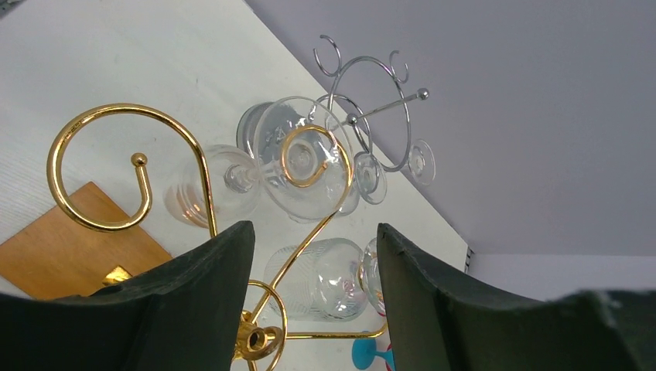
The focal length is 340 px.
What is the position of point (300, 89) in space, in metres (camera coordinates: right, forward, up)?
(-0.050, 0.655, 0.197)

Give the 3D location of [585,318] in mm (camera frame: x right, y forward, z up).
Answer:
(25, 33, -13)

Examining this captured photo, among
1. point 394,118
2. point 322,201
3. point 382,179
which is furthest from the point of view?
point 394,118

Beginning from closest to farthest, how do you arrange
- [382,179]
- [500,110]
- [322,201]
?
[322,201], [382,179], [500,110]

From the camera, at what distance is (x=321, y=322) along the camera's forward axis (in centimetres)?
61.7

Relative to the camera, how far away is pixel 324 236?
653 millimetres

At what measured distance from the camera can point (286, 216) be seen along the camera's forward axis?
595mm

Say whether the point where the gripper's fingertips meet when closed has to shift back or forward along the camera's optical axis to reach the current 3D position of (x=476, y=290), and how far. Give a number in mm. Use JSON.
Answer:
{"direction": "back", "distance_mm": 74}

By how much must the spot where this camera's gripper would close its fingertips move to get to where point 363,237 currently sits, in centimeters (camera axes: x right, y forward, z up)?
(8.6, 58.1, -8.8)

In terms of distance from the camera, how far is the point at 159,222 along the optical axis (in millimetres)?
451

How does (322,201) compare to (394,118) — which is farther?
(394,118)

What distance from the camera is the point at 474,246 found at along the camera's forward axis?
108.1 centimetres

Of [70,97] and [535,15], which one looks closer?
[70,97]

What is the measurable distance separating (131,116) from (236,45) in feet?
0.728

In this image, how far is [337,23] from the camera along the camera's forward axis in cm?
57.4

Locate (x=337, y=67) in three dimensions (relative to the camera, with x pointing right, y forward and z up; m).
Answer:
(0.023, 0.655, 0.239)

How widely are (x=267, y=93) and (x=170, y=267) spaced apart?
547 mm

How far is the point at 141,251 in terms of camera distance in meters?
0.414

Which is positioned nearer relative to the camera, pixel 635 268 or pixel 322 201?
pixel 322 201

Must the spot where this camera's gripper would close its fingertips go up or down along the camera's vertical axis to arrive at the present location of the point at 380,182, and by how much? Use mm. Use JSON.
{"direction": "up", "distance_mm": 25}

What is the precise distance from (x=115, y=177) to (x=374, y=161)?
1.067 ft

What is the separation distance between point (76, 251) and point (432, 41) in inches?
22.58

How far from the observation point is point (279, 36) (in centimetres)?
63.9

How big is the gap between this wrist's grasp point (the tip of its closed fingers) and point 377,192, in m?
0.235

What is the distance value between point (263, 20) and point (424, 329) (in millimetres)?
660

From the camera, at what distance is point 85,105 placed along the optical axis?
0.409 metres

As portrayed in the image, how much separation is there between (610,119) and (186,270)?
0.690 metres
